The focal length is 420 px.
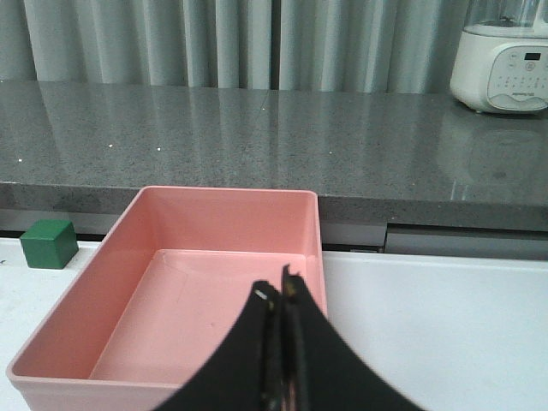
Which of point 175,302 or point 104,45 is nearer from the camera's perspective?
point 175,302

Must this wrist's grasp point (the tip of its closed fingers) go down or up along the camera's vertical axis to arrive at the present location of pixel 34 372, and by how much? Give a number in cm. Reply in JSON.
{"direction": "down", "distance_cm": 10.8}

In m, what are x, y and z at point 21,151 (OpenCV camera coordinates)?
(-0.418, -0.075, 0.713)

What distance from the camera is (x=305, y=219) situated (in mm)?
583

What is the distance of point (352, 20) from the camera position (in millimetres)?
1097

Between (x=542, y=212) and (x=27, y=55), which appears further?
(x=27, y=55)

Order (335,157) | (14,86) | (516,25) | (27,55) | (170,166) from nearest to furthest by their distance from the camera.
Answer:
(170,166)
(335,157)
(516,25)
(14,86)
(27,55)

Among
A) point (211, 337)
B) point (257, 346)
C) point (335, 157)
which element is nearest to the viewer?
point (257, 346)

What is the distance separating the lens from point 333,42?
1.095 metres

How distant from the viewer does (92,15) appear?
3.615 feet

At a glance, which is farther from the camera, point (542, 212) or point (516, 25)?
point (516, 25)

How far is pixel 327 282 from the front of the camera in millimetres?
565

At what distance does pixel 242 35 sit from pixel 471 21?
582 millimetres

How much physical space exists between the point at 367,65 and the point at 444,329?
0.807 meters

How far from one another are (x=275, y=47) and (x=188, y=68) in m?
0.243

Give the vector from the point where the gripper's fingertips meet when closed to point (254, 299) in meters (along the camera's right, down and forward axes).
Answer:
(-0.007, -0.007, -0.016)

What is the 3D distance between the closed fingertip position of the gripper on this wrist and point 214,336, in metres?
0.381

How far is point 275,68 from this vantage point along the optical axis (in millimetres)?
1158

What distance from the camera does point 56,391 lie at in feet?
1.007

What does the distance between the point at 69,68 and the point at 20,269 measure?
799 mm

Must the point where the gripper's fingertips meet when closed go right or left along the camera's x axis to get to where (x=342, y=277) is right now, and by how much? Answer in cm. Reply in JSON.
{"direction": "right", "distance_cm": 9.3}

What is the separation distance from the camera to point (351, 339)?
1.563ft

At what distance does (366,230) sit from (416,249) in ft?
0.273

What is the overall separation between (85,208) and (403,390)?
0.480 m

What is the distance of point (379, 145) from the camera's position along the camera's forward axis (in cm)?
77.0

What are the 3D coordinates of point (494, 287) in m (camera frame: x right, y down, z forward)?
(0.295, 0.121, 0.563)

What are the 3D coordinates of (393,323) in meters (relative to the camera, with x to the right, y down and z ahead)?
(0.144, 0.151, 0.501)
